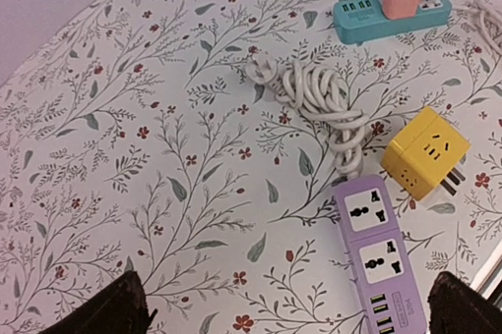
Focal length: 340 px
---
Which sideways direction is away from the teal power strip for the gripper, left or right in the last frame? Left
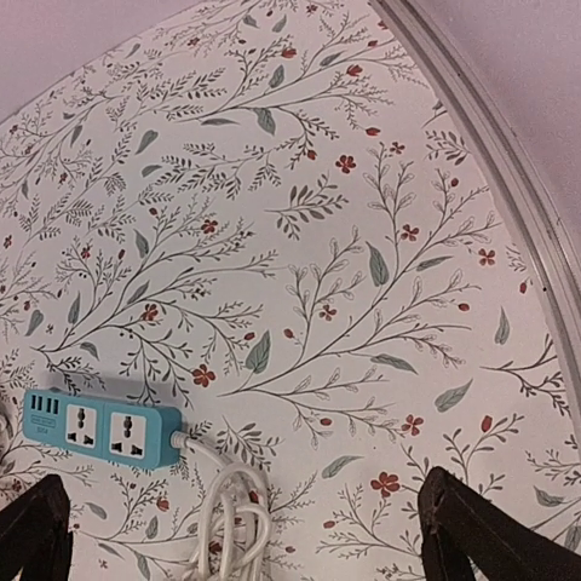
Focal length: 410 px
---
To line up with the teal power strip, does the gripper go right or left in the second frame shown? Left
